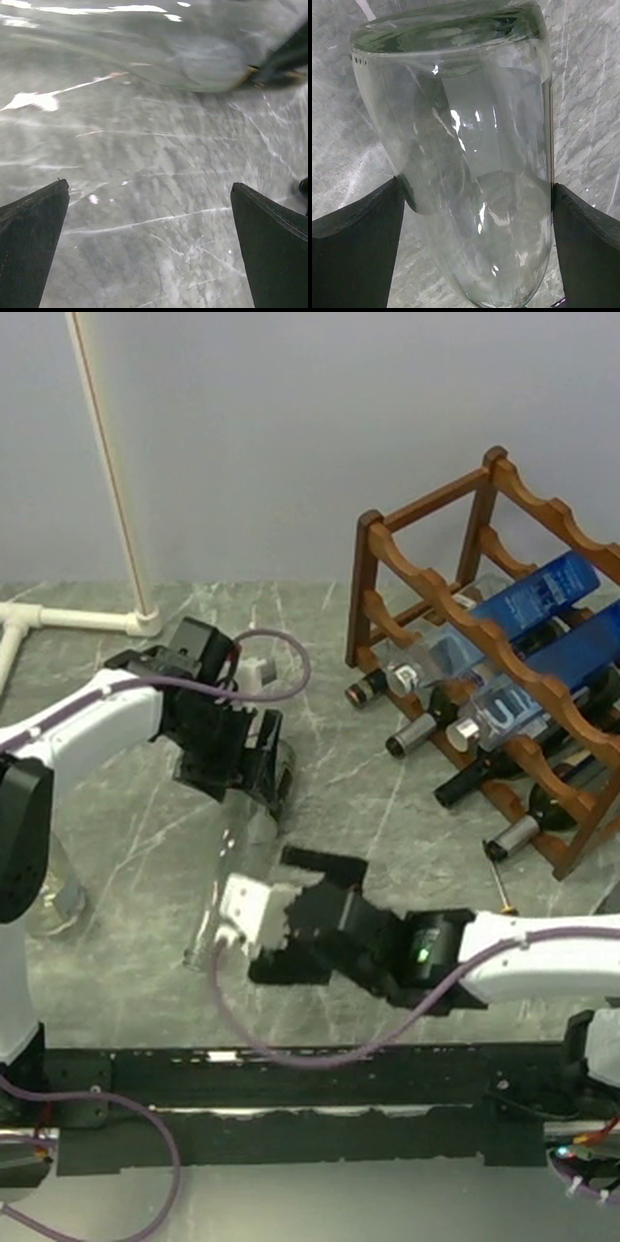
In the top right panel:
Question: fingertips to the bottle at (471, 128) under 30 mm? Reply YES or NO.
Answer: NO

